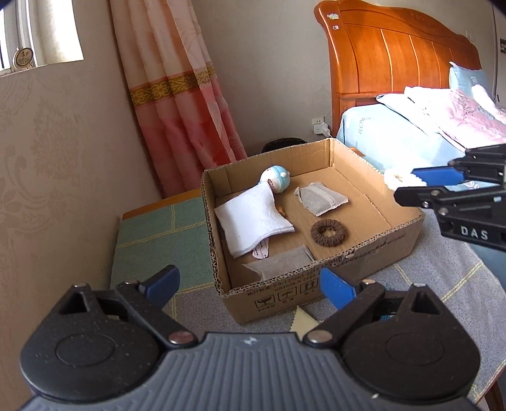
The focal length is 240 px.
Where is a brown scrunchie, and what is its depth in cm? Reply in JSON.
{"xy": [325, 224], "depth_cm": 30.9}
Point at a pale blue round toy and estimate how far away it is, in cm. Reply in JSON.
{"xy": [276, 176], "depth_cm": 37.4}
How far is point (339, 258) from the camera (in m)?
0.214
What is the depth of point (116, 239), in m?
0.414
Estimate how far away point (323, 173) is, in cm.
43.0
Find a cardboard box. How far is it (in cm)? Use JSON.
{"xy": [364, 254], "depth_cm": 22.3}
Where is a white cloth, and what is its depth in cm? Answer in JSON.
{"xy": [248, 218], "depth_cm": 33.3}
